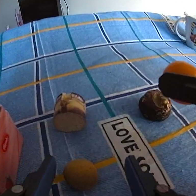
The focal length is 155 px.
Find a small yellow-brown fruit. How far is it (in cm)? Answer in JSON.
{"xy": [80, 174], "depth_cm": 11.1}
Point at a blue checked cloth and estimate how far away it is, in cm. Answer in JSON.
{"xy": [144, 53], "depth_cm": 27.7}
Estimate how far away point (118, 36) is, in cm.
31.4
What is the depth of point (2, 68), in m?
0.262
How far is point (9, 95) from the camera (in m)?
0.209
